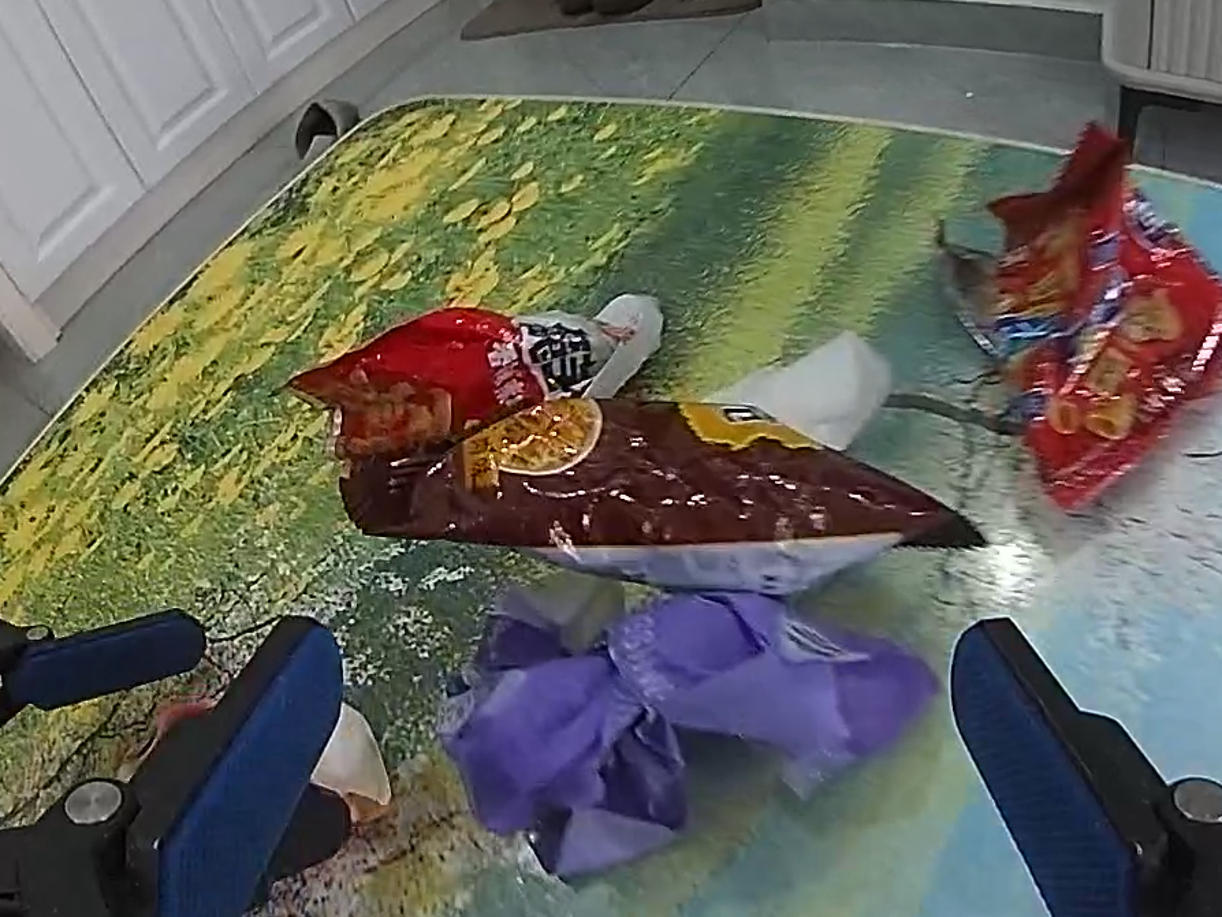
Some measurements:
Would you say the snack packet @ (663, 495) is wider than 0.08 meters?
No.

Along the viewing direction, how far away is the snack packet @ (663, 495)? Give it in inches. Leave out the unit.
5.7

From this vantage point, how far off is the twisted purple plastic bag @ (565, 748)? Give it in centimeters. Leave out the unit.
12.7

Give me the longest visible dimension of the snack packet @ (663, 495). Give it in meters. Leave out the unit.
0.111

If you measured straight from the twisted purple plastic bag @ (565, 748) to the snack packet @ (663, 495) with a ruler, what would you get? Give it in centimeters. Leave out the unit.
4.6

